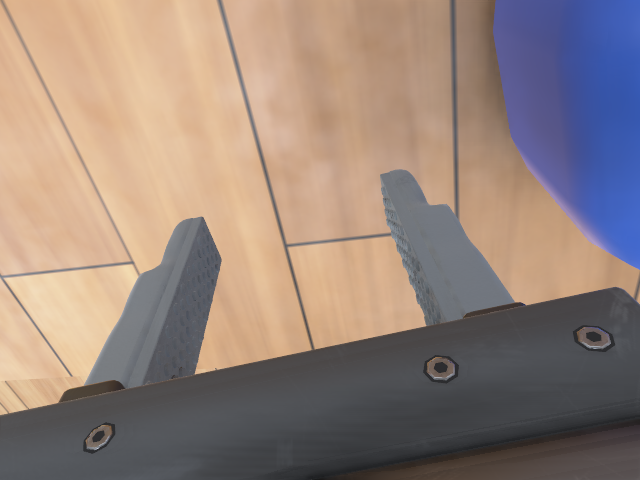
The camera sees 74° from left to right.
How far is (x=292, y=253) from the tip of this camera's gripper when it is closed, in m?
0.155

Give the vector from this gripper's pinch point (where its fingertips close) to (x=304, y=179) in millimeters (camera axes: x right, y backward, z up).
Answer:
(-2, -122, 32)

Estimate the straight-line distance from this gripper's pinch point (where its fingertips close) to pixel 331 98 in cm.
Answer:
12.0

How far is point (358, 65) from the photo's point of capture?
0.235 metres

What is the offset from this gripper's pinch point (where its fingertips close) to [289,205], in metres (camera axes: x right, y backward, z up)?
(-0.012, -0.133, 0.016)

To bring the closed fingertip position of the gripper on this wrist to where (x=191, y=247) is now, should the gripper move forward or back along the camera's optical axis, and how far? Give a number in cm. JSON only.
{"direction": "back", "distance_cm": 2.0}

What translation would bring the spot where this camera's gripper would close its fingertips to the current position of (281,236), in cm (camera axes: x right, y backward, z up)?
(-1.9, -14.7, -0.5)

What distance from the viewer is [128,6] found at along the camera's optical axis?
0.752ft

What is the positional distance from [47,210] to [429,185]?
270mm

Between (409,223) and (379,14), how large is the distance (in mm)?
155

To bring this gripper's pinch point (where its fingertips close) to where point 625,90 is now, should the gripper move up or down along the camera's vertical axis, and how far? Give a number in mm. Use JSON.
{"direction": "up", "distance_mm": 30}

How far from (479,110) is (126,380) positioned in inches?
8.94

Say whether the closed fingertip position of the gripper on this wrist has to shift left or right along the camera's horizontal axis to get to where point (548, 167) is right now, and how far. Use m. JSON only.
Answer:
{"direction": "right", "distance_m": 0.096}

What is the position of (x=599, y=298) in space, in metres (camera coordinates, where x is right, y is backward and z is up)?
(0.041, -0.062, -0.009)

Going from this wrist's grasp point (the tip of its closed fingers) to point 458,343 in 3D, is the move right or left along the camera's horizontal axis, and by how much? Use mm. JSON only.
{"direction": "right", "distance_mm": 28}

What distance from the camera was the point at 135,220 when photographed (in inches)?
11.93

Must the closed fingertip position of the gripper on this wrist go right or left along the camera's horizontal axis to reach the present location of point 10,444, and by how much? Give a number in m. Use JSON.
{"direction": "left", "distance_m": 0.039}

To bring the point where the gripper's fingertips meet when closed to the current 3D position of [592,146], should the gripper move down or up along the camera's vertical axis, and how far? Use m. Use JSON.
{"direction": "up", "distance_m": 0.020}

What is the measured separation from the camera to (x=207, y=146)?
268mm

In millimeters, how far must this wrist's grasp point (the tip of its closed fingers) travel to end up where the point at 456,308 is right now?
79
